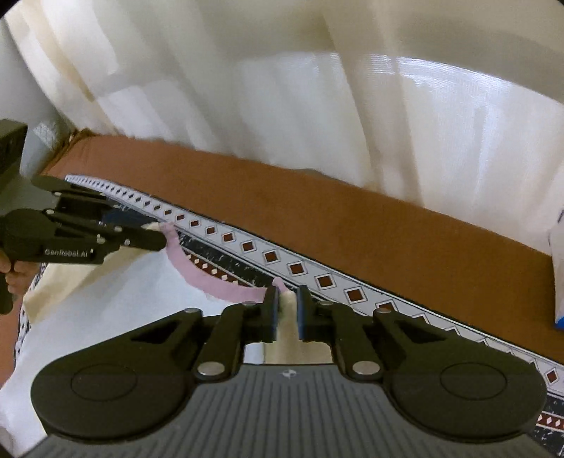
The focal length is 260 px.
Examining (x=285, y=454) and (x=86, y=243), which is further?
(x=86, y=243)

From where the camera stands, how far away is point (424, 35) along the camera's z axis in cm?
11.8

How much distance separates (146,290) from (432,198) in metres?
0.261

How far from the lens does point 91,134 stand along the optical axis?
2.090ft

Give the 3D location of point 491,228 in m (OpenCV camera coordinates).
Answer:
(0.185, -0.001, 0.191)

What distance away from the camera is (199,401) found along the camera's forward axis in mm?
45

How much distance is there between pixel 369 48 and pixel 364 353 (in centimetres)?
18.0

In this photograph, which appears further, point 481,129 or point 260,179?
point 260,179

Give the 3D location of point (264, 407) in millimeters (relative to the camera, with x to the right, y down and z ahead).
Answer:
(-5, 36, 45)

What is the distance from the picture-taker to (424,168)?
19.7 centimetres

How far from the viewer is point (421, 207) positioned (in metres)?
0.214

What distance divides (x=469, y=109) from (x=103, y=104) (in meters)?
0.640

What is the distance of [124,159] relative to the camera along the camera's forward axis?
40.3cm

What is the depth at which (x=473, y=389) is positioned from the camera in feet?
0.133

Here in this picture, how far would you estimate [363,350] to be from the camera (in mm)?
65

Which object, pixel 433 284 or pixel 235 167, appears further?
pixel 235 167

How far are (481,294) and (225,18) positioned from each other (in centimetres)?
29.5

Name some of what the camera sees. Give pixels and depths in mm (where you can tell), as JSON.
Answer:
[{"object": "white garment", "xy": [116, 303], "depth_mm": 192}, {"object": "patterned cloth", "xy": [328, 282], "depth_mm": 179}, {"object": "pink collar band", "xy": [215, 282]}]
